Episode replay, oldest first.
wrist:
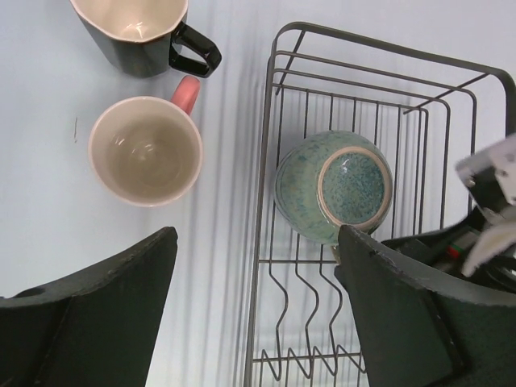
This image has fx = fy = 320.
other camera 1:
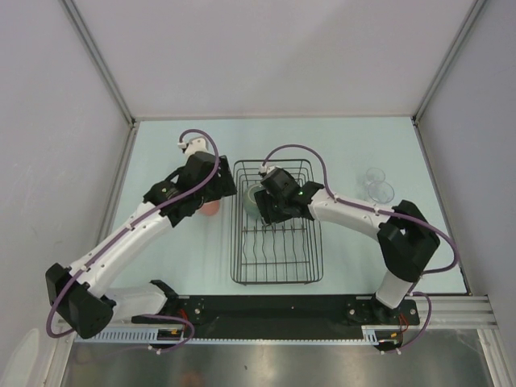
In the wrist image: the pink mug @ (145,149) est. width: 8 cm
